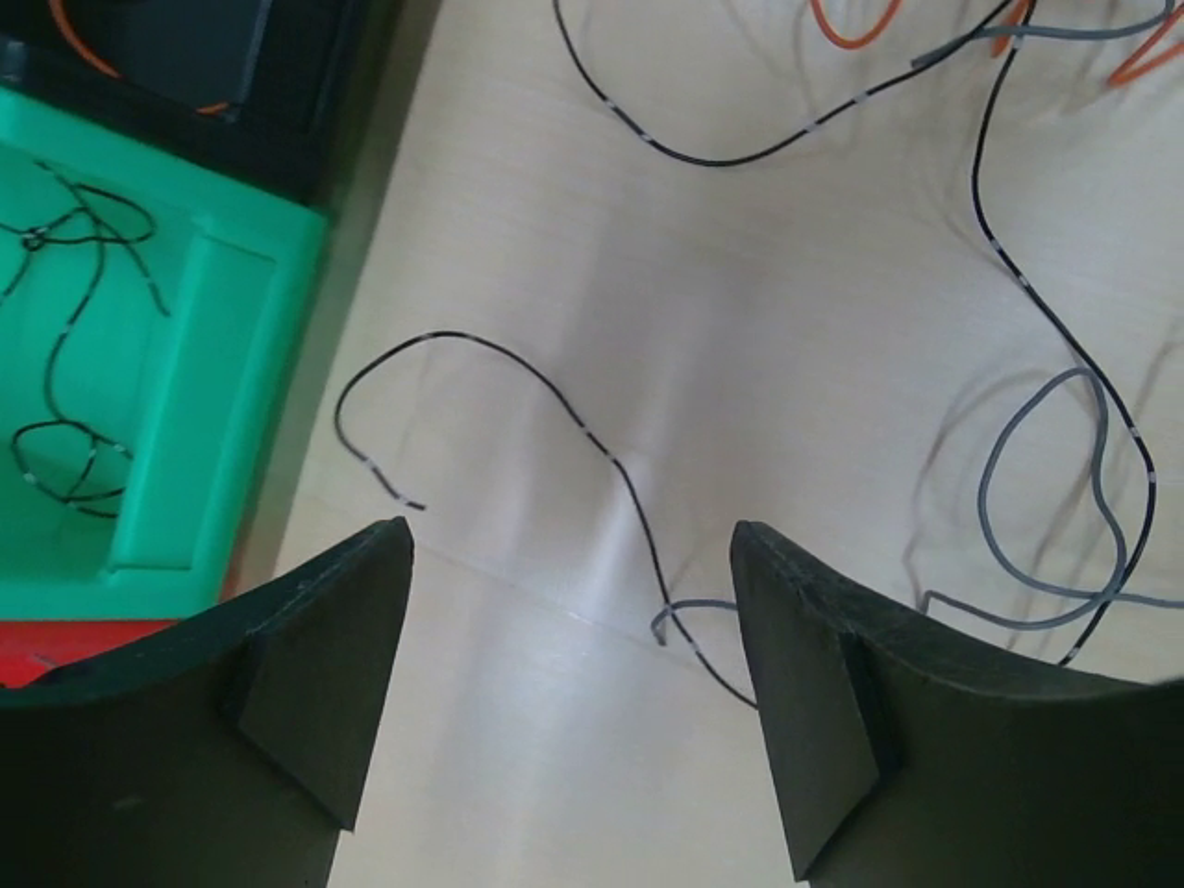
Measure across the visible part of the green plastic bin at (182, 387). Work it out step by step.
Actual span: about 12.1 cm
Edge pixels: (162, 154), (162, 616)
Span in the image = 616 - 154 = 462 px
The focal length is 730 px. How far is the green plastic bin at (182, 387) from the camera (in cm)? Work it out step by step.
Distance from the camera = focal length * actual span / span in the image = 730 * 12.1 / 462 = 19.1 cm
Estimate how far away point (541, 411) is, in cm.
21.3
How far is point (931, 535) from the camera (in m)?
0.197
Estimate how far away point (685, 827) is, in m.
0.219
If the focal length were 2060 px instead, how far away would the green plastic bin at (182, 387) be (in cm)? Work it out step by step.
Distance from the camera = focal length * actual span / span in the image = 2060 * 12.1 / 462 = 54.0 cm
